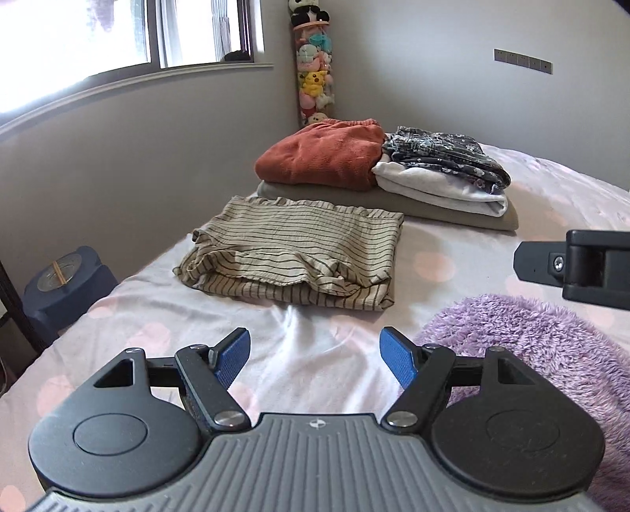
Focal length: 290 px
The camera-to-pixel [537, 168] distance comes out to 850 millimetres.
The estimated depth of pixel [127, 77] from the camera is 878 millimetres.
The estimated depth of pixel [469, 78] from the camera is 1433 millimetres.
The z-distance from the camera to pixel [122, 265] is 1130 millimetres.
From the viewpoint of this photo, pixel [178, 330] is 339 millimetres away.
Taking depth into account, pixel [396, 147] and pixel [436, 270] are 250 millimetres apart.
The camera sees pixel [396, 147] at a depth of 504 millimetres.
